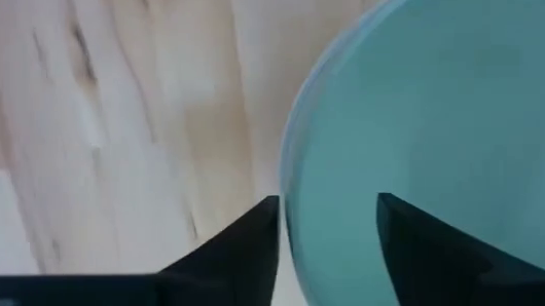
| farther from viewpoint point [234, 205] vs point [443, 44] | point [234, 205] |
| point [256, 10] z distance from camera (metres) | 0.180 |
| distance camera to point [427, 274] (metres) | 0.070 |
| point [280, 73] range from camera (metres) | 0.188 |
